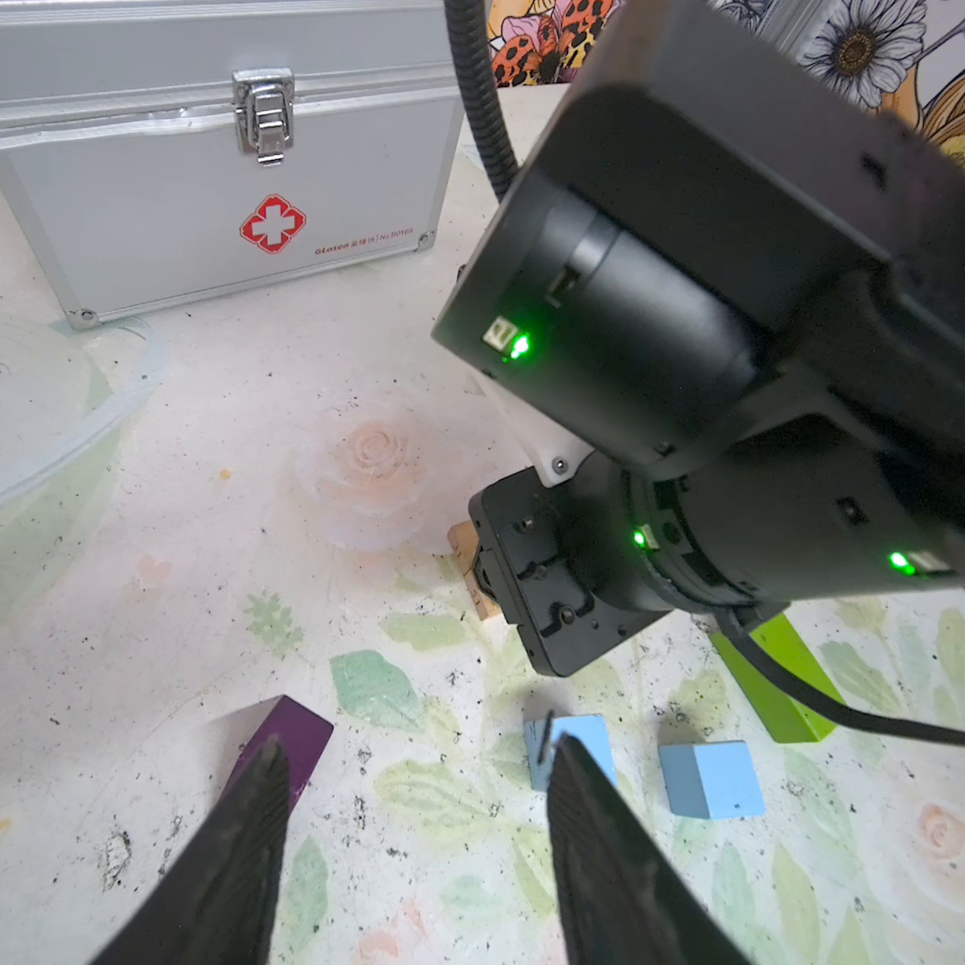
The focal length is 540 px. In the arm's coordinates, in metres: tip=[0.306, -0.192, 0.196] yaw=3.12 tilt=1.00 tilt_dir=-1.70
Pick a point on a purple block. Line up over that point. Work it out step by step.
Purple block: pixel (305, 732)
Going straight down, the gripper lands at: (349, 794)
Error right in the picture ≈ -0.022 m
Error up in the picture ≈ 0.023 m
Picture right, in the arm's axes = (cos(yaw), sin(yaw)) = (cos(3.12), sin(3.12)) = (-1.000, 0.022)
Picture up, in the arm's axes = (-sin(yaw), cos(yaw)) = (-0.022, -1.000)
Move = error right * picture right + error up * picture up = -0.022 * (-1.000, 0.022) + 0.023 * (-0.022, -1.000) = (0.021, -0.023) m
New position = tip + move = (0.306, -0.192) + (0.021, -0.023) = (0.327, -0.215) m
Distance to move = sqrt(0.021^2 + (-0.023)^2) = 0.031 m
Lined up to begin with (within 0.02 m)? 0.031 >= 0.02, so no
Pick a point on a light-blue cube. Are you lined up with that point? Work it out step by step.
Light-blue cube: pixel (712, 778)
Going straight down, the gripper lands at: (349, 794)
Error right in the picture ≈ 0.167 m
Error up in the picture ≈ 0.004 m
Picture right, in the arm's axes = (cos(yaw), sin(yaw)) = (cos(3.12), sin(3.12)) = (-1.000, 0.022)
Picture up, in the arm's axes = (-sin(yaw), cos(yaw)) = (-0.022, -1.000)
Move = error right * picture right + error up * picture up = 0.167 * (-1.000, 0.022) + 0.004 * (-0.022, -1.000) = (-0.167, 0.000) m
New position = tip + move = (0.306, -0.192) + (-0.167, 0.000) = (0.139, -0.192) m
Distance to move = sqrt((-0.167)^2 + 0.000^2) = 0.167 m
Lined up (within 0.02 m)? 0.167 >= 0.02, so no
